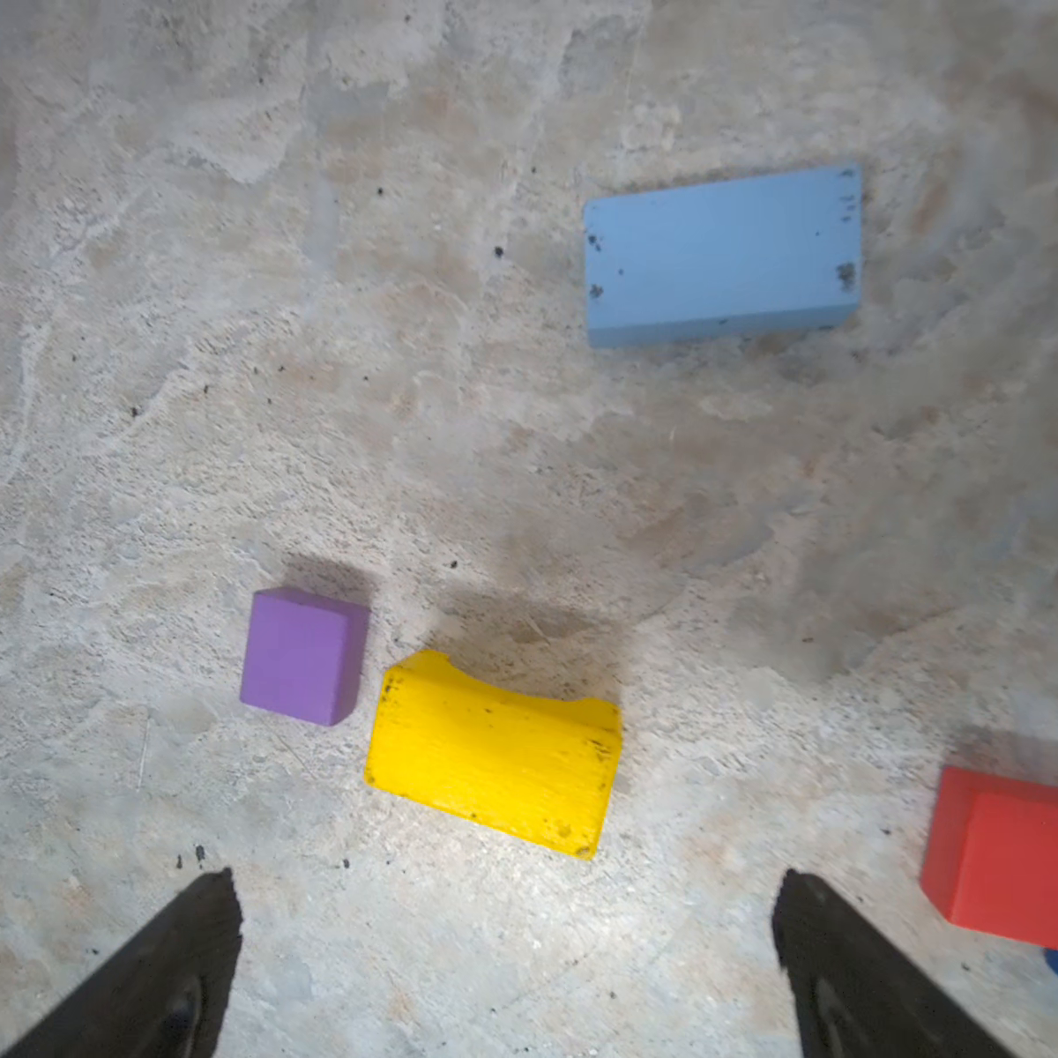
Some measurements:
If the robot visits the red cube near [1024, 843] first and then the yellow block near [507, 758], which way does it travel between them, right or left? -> left
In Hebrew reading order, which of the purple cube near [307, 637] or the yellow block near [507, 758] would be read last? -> the purple cube
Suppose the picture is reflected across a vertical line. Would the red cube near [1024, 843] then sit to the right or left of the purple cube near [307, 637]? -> left
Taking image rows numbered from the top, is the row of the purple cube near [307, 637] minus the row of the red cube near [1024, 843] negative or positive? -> negative
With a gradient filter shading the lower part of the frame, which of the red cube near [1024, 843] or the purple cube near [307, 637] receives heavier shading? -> the red cube
